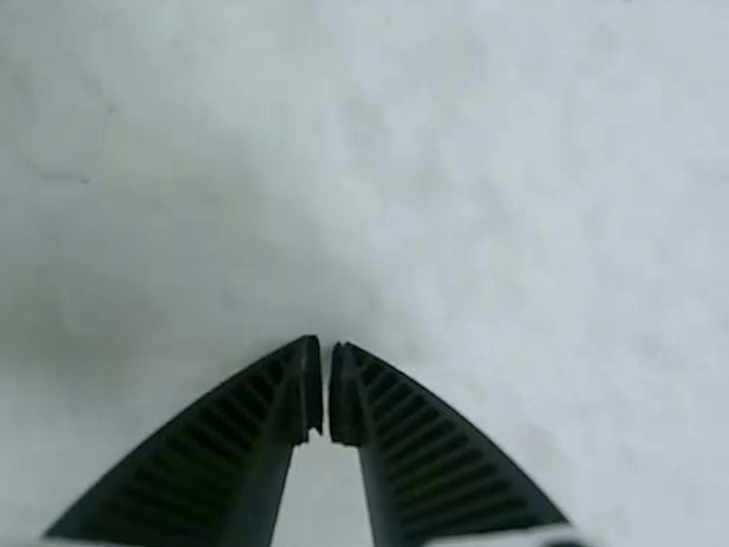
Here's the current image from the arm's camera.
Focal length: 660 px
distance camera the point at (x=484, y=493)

Around 0.090 m.

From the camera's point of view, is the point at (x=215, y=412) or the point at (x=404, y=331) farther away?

Farther: the point at (x=404, y=331)

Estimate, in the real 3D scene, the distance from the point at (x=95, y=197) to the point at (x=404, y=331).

Roughly 0.060 m in a straight line.

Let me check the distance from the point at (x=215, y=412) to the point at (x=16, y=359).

~0.049 m

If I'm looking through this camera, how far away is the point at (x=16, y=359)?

It's roughly 0.124 m from the lens.

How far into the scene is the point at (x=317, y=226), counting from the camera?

The point at (x=317, y=226) sits about 0.114 m away.

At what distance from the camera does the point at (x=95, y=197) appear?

The point at (x=95, y=197) sits about 0.111 m away.

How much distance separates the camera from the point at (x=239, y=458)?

Around 0.095 m.

